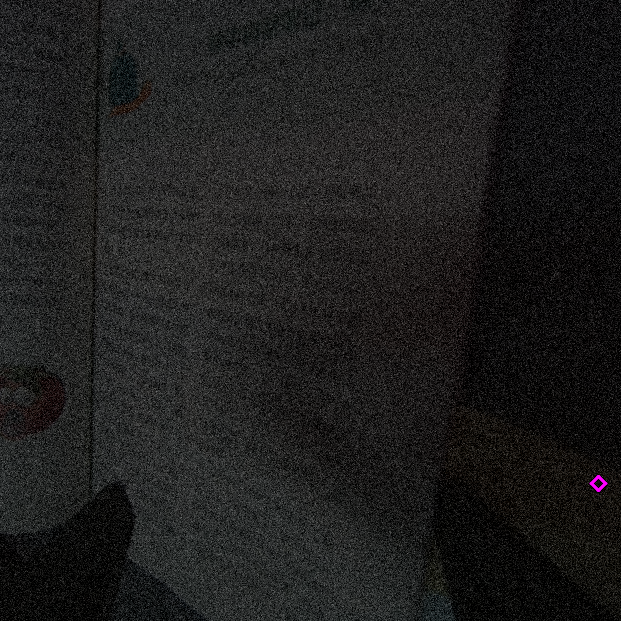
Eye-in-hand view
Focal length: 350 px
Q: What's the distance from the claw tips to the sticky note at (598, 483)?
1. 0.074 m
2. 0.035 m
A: 1
